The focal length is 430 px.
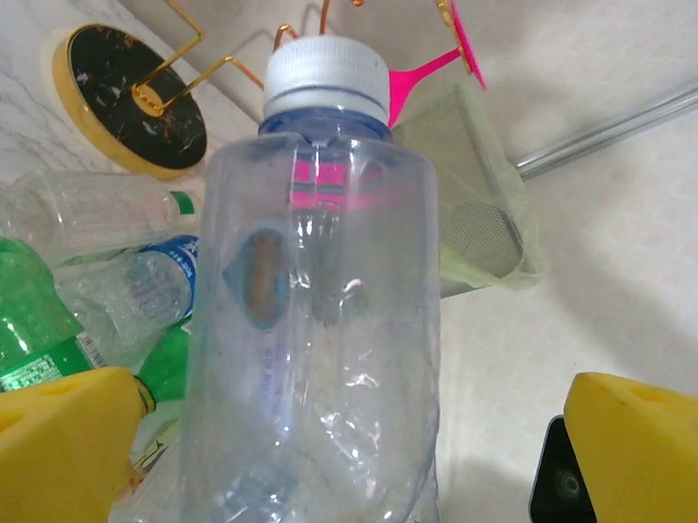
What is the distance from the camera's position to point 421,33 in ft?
1.811

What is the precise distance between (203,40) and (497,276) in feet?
1.488

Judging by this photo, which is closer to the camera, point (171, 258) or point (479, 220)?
point (171, 258)

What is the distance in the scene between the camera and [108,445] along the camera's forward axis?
0.279 ft

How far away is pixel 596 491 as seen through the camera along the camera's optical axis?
0.085m

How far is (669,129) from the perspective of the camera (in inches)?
27.71

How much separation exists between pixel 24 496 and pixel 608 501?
10.1 centimetres

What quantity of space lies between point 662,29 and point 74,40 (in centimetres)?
71.7

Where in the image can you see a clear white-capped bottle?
(315, 305)

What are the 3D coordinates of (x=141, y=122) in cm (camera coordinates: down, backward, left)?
(-13.0, -40.2, 19.6)

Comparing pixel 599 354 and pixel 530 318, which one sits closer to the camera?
pixel 599 354

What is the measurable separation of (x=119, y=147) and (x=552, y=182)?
71.1 cm

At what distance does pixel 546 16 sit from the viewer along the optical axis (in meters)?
0.548

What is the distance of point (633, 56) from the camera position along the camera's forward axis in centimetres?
61.9

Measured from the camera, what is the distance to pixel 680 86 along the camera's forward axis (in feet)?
2.132

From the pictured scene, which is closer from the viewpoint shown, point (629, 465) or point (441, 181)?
point (629, 465)

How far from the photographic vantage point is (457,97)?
45.2 cm

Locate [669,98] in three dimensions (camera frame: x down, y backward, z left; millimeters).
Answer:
(-255, -668, -508)
